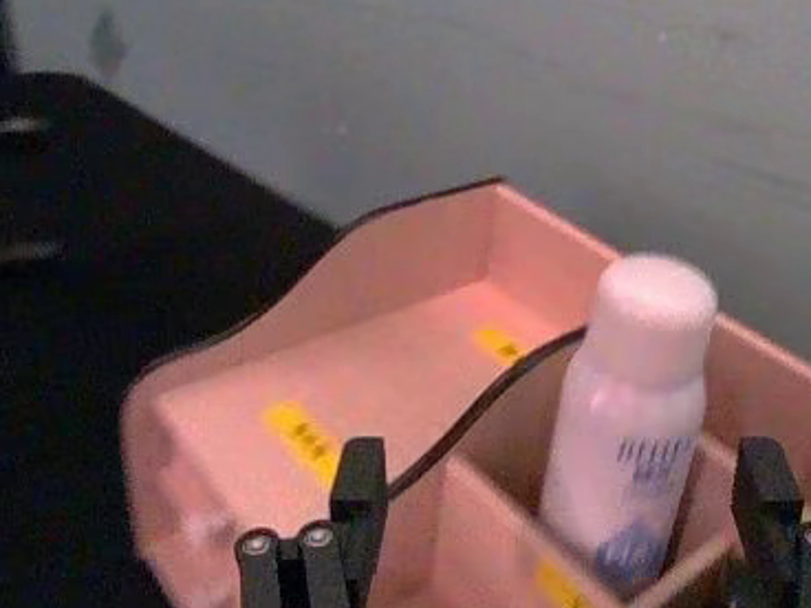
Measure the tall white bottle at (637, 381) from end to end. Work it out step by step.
Physical size ≈ 10.1 cm
Endpoints: (592, 564), (669, 258)
Apparent size = √((669 - 592)² + (564 - 258)²) = 316 px
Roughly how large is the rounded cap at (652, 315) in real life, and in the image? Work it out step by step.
Physical size ≈ 3.8 cm
Endpoints: (636, 379), (668, 258)
Apparent size = √((668 - 636)² + (379 - 258)²) = 125 px
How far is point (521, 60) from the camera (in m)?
0.490
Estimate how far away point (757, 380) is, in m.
0.330
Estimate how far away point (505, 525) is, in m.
0.278
